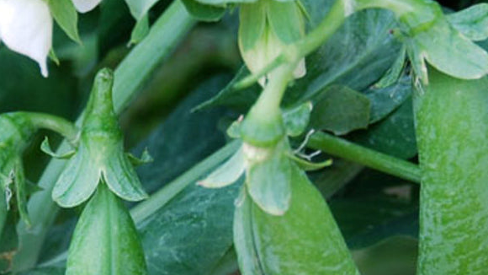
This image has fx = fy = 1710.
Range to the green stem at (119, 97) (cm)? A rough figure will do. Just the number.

30

